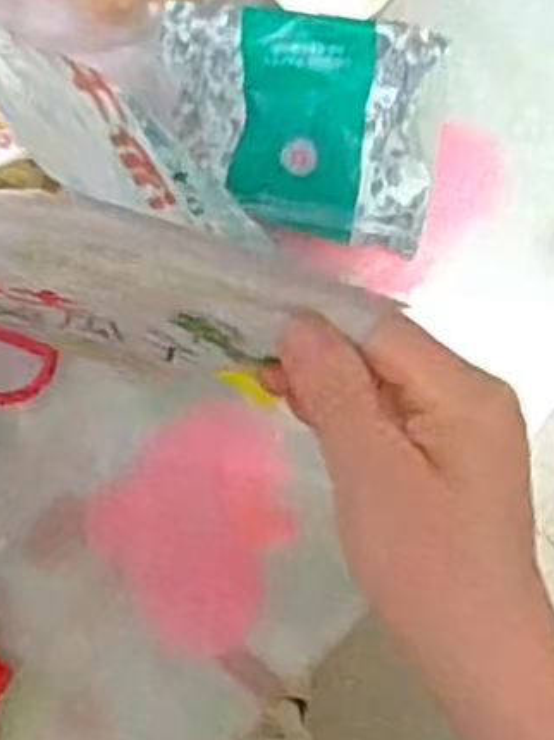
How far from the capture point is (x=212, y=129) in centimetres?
54.4

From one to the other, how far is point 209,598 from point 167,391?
0.113 m

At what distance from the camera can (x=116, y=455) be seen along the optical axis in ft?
2.072

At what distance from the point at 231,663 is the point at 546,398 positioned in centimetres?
22.1

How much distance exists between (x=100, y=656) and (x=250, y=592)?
0.287 feet

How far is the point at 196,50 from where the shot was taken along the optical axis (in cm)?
53.9

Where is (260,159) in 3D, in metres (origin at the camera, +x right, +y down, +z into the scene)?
(-0.007, -0.098, 0.551)

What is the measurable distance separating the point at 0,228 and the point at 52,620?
0.353 meters

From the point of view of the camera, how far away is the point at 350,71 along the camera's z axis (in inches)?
21.09

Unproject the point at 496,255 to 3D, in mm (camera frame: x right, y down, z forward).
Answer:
(116, -60, 615)

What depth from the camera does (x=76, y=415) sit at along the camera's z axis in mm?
630

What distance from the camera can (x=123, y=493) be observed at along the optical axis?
634mm

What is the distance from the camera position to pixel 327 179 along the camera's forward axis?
1.802 ft

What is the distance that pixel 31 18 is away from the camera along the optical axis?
0.594 m

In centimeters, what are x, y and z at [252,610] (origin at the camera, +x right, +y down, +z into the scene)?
(-1.3, 13.0, 63.2)

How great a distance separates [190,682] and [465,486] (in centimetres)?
35.0

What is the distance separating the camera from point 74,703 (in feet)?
2.088
